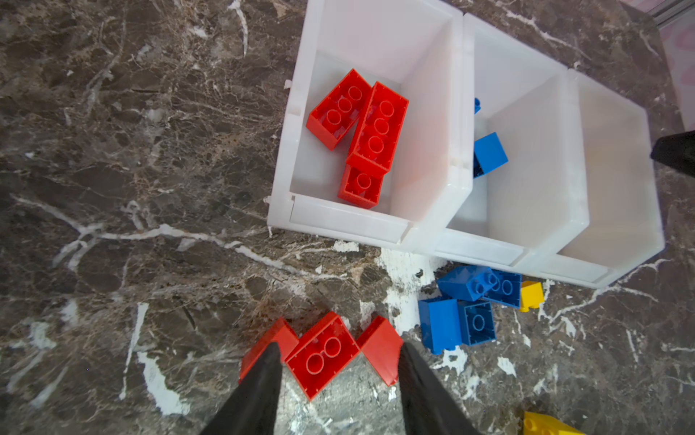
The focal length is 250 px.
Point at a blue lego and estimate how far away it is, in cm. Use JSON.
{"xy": [440, 325], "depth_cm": 21.8}
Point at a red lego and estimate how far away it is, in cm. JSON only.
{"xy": [327, 349], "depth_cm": 18.3}
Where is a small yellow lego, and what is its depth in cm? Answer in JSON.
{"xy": [532, 289], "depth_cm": 25.8}
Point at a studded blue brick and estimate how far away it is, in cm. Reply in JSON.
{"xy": [474, 311], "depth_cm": 23.7}
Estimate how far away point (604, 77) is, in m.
0.40
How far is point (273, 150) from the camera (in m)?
0.21
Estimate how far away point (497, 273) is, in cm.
25.0
